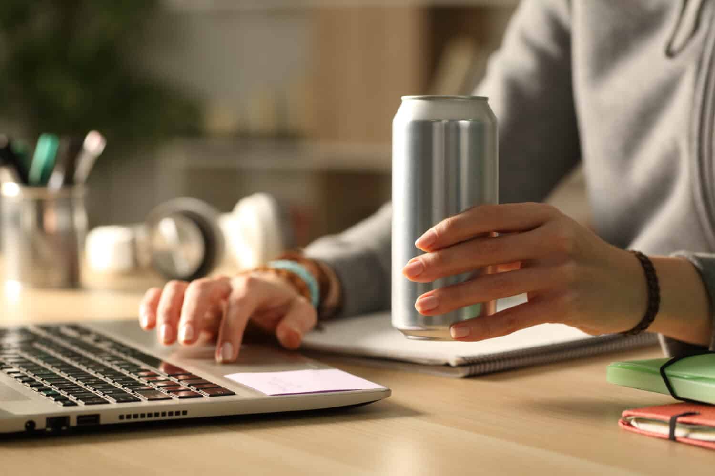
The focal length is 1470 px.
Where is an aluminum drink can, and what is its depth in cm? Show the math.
Position in the image: (437, 194)
Endpoints: (420, 337), (450, 95)
Apparent size = √((450 − 420)² + (337 − 95)²) = 244 px
True size ≈ 14.3 cm
Distance from the camera = focal length × true size ÷ apparent size = 1470 × 14.3 ÷ 244 = 86.2 cm
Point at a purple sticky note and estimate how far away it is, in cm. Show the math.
Position in the image: (302, 381)
Endpoints: (224, 375), (384, 387)
Apparent size = √((384 − 224)² + (387 − 375)²) = 160 px
True size ≈ 10.0 cm
Distance from the camera = focal length × true size ÷ apparent size = 1470 × 10.0 ÷ 160 = 91.9 cm
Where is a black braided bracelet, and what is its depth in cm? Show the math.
Position in the image: (650, 294)
Endpoints: (644, 330), (647, 256)
Apparent size = √((647 − 644)² + (330 − 256)²) = 74 px
True size ≈ 4.8 cm
Distance from the camera = focal length × true size ÷ apparent size = 1470 × 4.8 ÷ 74 = 95.4 cm
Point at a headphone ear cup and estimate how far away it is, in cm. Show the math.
Position in the image: (204, 229)
Endpoints: (178, 198), (203, 275)
Apparent size = √((203 − 178)² + (275 − 198)²) = 81 px
True size ≈ 8.1 cm
Distance from the camera = focal length × true size ÷ apparent size = 1470 × 8.1 ÷ 81 = 147.0 cm
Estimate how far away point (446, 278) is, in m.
0.866
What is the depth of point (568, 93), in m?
1.437
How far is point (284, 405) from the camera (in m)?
0.872
